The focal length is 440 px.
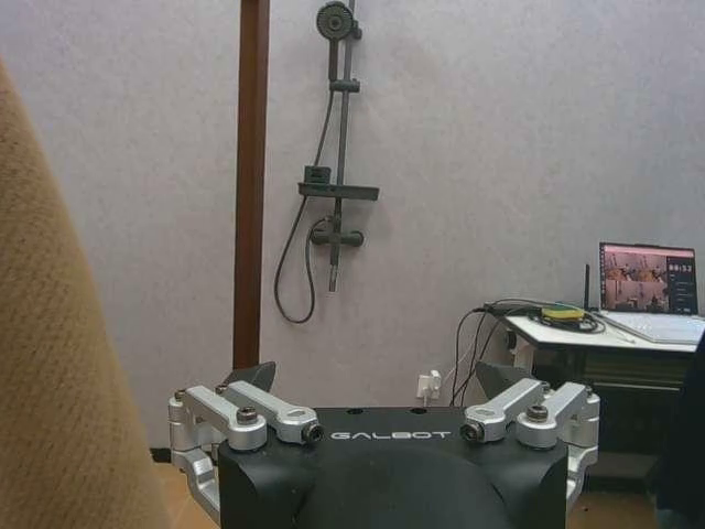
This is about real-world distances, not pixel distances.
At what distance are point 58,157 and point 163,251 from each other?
1.663 feet

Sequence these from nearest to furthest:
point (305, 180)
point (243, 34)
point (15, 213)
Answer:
1. point (15, 213)
2. point (243, 34)
3. point (305, 180)

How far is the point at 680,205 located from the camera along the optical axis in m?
1.590

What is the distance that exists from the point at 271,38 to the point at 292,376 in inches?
48.54

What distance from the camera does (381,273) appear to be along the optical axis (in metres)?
1.625

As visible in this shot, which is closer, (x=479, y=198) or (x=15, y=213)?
(x=15, y=213)

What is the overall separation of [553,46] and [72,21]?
170.1cm

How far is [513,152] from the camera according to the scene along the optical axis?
1.568 m

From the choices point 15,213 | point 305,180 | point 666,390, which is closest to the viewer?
point 15,213

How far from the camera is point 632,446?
51.53 inches

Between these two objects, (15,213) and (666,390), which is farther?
(666,390)

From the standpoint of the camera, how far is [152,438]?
1.670 meters

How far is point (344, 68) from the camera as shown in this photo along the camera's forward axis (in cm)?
149.5

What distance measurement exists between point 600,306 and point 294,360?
1087 mm

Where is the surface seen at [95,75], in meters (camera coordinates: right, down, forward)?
(-0.928, -0.700, 1.536)

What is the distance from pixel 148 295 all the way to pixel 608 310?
5.320 feet

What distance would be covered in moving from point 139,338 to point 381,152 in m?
1.154

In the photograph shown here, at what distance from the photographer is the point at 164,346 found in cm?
165.7

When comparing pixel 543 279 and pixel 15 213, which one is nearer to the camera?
pixel 15 213

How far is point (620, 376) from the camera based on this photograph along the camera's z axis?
1.197m

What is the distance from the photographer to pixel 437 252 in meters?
1.615

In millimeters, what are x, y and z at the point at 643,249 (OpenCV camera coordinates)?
(964, -71, 1436)

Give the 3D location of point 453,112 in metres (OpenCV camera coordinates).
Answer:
(0.353, -0.567, 1.552)
